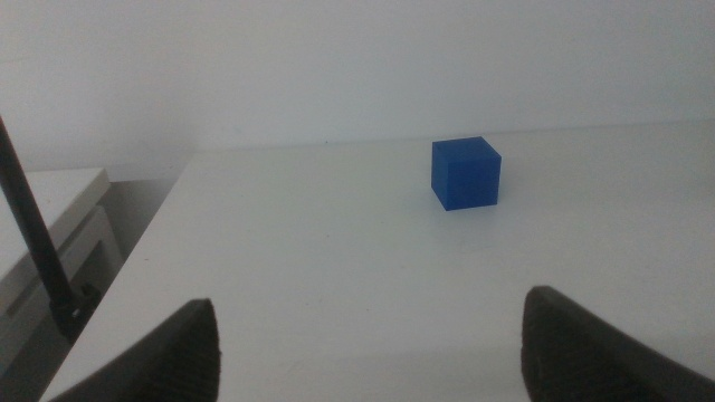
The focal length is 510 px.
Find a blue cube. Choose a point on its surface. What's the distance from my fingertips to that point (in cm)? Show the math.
Where the fingertips would meet: at (373, 332), depth ≈ 11.9 cm
Blue cube: at (466, 173), depth ≈ 46.4 cm
Ahead = object depth - fingertip depth = 46.4 - 11.9 = 34.5 cm
Right of the fingertips ≈ 9.6 cm
Down from the fingertips ≈ -5.6 cm
Total distance = √(ahead² + right² + down²) = √(34.5² + 9.6² + (-5.6)²) = 36.2 cm
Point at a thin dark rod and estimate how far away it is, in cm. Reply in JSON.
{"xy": [40, 251], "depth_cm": 45.4}
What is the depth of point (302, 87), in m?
0.588
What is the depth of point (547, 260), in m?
0.400
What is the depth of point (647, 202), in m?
0.464
